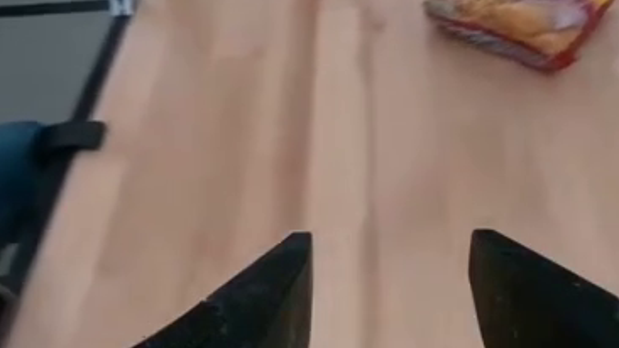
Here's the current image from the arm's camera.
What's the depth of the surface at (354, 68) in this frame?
roughly 17.3 inches
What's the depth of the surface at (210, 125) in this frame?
roughly 16.8 inches
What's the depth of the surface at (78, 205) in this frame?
roughly 15.7 inches
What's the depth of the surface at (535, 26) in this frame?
roughly 15.4 inches
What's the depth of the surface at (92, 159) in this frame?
roughly 16.7 inches
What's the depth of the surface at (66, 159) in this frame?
roughly 16.8 inches
